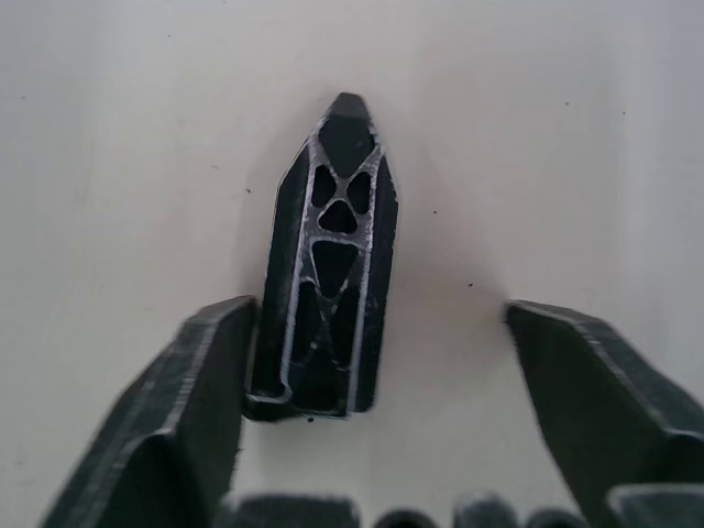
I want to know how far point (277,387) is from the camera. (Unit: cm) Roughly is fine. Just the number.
9
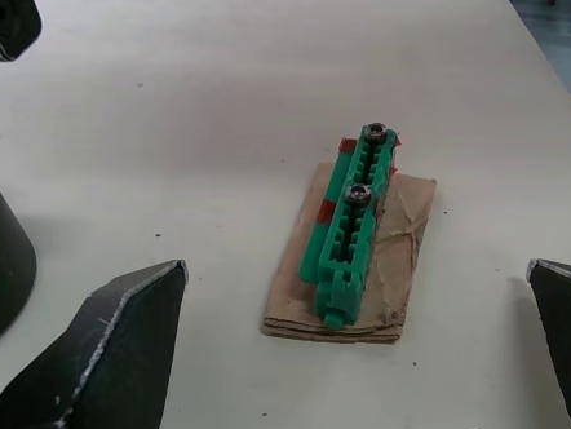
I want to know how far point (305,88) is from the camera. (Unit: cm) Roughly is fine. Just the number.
16
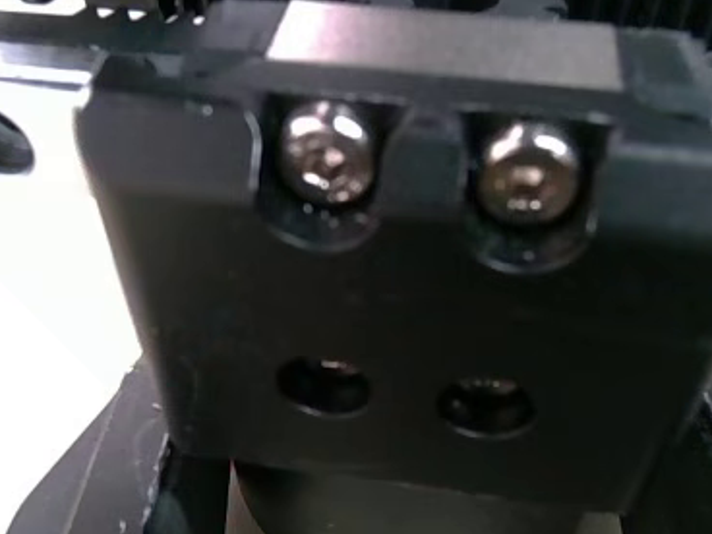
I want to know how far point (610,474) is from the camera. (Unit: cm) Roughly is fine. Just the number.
5
